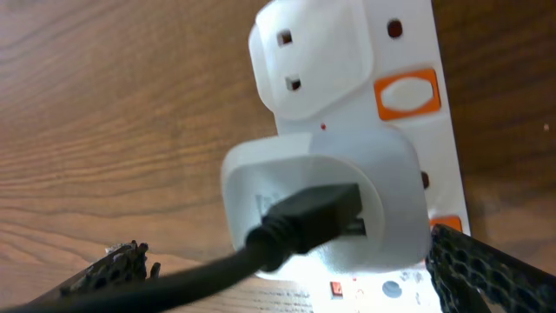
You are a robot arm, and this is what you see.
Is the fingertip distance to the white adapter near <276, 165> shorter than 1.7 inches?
Yes
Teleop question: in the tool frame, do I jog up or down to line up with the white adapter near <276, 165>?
Up
